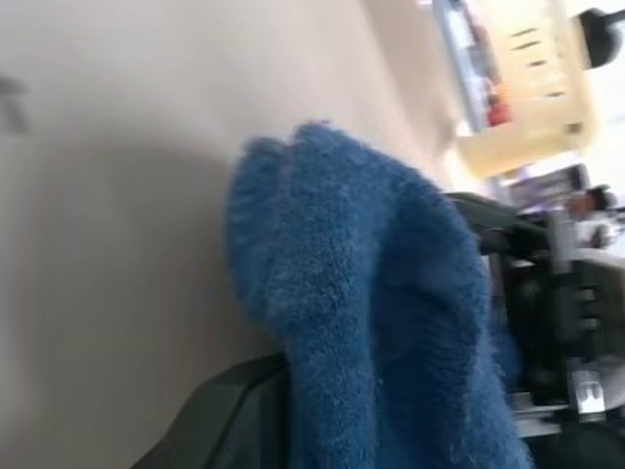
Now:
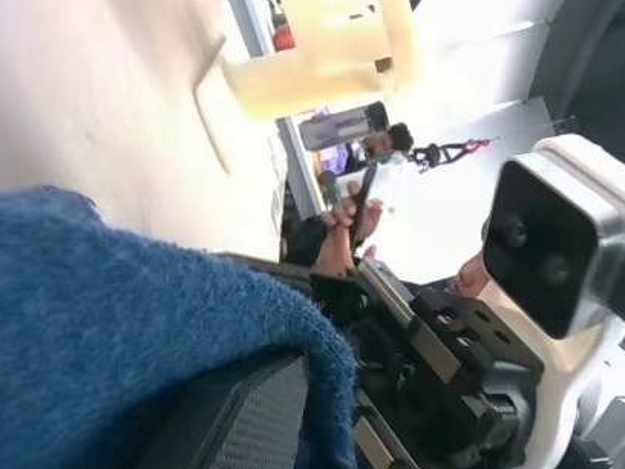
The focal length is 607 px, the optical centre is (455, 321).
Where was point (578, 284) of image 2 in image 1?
moved
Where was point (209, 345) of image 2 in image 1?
moved
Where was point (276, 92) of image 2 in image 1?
[495, 156]
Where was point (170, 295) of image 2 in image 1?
moved
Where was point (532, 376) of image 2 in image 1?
moved
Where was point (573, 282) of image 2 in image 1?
moved
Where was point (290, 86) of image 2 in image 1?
[505, 151]
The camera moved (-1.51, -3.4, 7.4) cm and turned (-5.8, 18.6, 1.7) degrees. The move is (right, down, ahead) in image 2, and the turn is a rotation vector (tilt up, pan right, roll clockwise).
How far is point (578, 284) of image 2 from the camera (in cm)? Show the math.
Same point in image 1: it moved, so can't triangulate
Estimated depth ~ 14.1 cm
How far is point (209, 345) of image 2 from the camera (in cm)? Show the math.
Same point in image 1: it moved, so can't triangulate
Estimated depth ~ 8.0 cm
